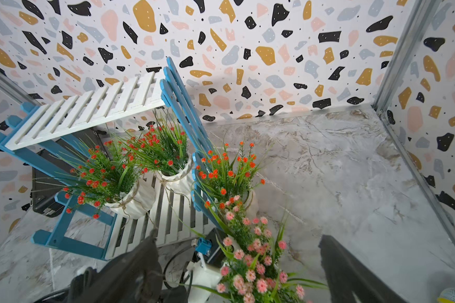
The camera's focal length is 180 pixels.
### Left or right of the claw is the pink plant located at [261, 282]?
right

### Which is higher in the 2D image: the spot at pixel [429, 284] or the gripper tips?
the gripper tips

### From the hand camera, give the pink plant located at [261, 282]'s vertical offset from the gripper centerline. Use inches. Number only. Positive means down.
4.4

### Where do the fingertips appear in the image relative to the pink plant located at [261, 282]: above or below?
above

